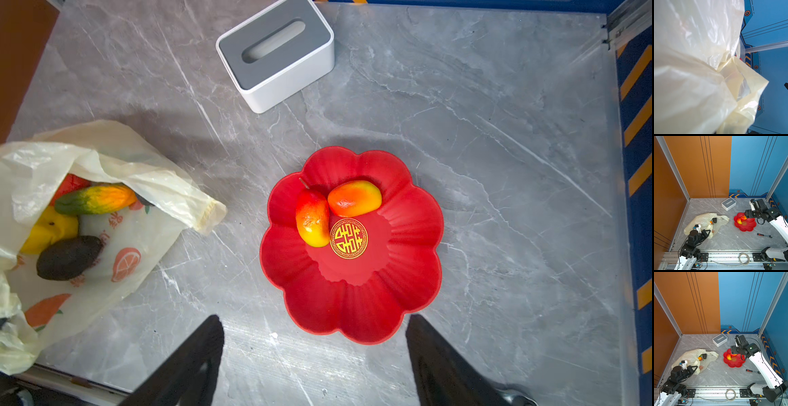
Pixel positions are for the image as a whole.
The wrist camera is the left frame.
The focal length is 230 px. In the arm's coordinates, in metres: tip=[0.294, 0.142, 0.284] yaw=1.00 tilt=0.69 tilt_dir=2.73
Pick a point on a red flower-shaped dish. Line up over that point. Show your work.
Red flower-shaped dish: pixel (353, 309)
Where the gripper would land: (337, 270)
Offset right in the picture ≈ 0.021 m
Offset up in the picture ≈ -0.048 m
Picture right, in the arm's axes = (cos(yaw), sin(yaw)) = (cos(1.00), sin(1.00)) = (0.540, 0.841)
Picture up, in the arm's axes = (-sin(yaw), cos(yaw)) = (-0.841, 0.540)
Move = offset right * picture right + offset up * picture up = 0.021 * (0.540, 0.841) + (-0.048) * (-0.841, 0.540) = (0.052, -0.008) m
Goal = tip + move = (0.294, 0.142) + (0.052, -0.008) = (0.346, 0.134) m
Length of the move = sqrt(0.052^2 + (-0.008)^2) = 0.053 m
Already lined up (within 0.02 m)? 0.053 >= 0.02, so no
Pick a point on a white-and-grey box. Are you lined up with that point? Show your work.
White-and-grey box: pixel (276, 52)
Where the gripper would land: (337, 270)
Offset right in the picture ≈ -0.093 m
Offset up in the picture ≈ 0.328 m
Picture right, in the arm's axes = (cos(yaw), sin(yaw)) = (cos(1.00), sin(1.00)) = (0.540, 0.841)
Picture up, in the arm's axes = (-sin(yaw), cos(yaw)) = (-0.841, 0.540)
Move = offset right * picture right + offset up * picture up = -0.093 * (0.540, 0.841) + 0.328 * (-0.841, 0.540) = (-0.326, 0.099) m
Goal = tip + move = (0.294, 0.142) + (-0.326, 0.099) = (-0.032, 0.241) m
Length of the move = sqrt((-0.326)^2 + 0.099^2) = 0.341 m
Lined up (within 0.02 m)? 0.341 >= 0.02, so no
